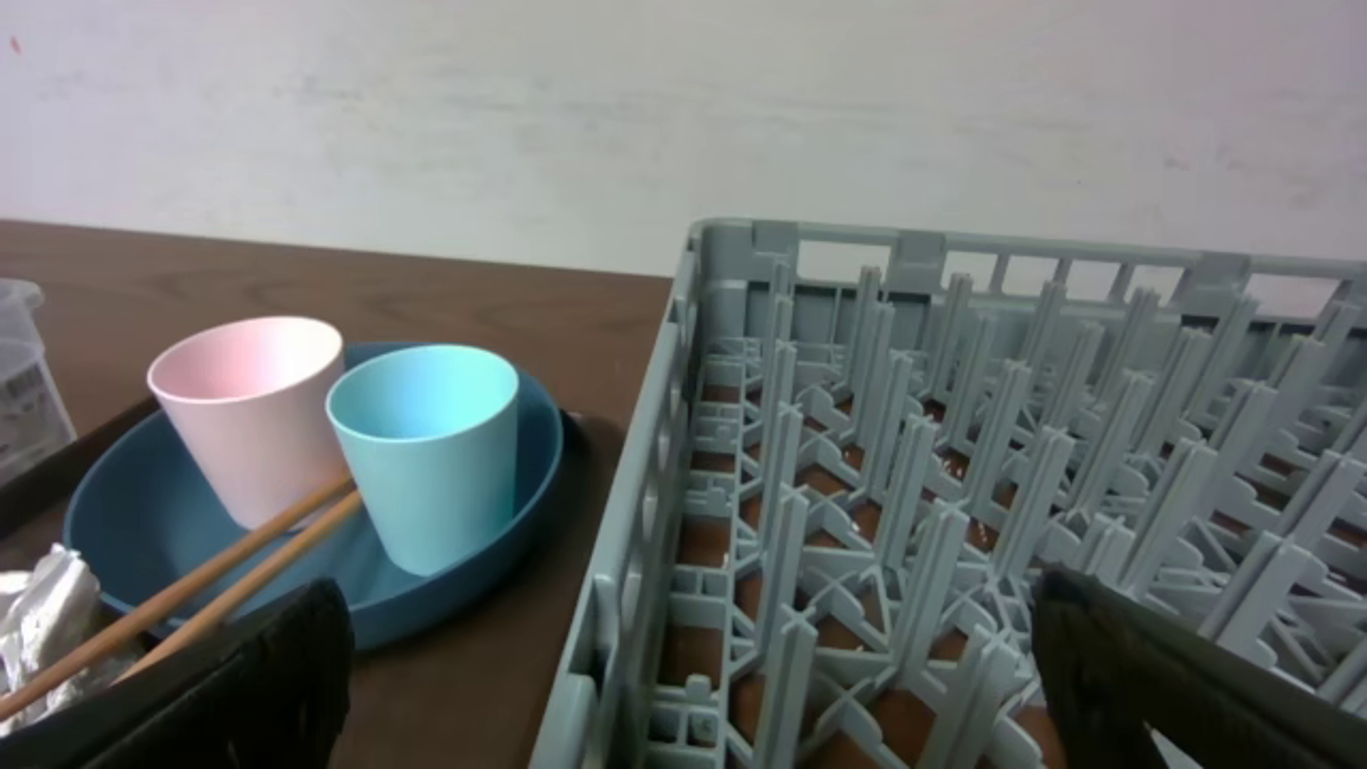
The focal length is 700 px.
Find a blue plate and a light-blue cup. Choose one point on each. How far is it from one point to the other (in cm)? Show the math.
Blue plate: pixel (150, 524), depth ~ 30.6 cm
Light-blue cup: pixel (423, 402), depth ~ 31.4 cm
Offset in the image plane ~ 13.2 cm
Depth offset = 31.4 - 30.6 = 0.8 cm
Total distance = sqrt(offset in the image plane**2 + depth offset**2) = sqrt(13.2**2 + 0.8**2) = 13.2 cm
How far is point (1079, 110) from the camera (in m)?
0.502
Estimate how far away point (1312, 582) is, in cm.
31.0
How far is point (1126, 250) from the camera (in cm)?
41.8
